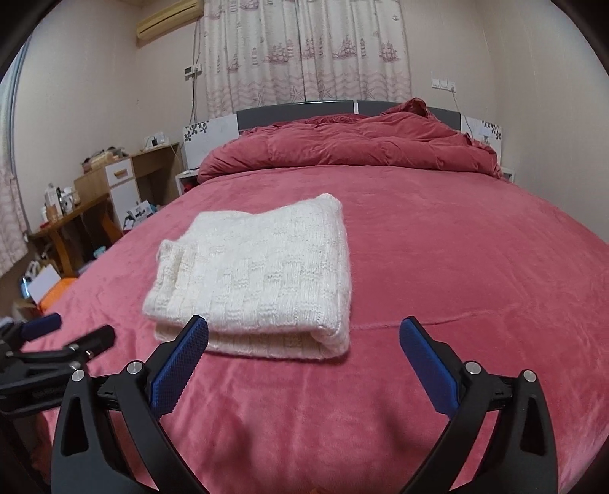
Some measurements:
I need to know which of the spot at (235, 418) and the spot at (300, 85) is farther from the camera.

spot at (300, 85)

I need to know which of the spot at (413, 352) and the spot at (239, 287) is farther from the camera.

spot at (239, 287)

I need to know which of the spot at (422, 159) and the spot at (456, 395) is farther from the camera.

spot at (422, 159)

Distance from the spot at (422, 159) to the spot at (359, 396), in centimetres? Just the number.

110.1

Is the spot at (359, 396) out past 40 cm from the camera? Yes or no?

No.

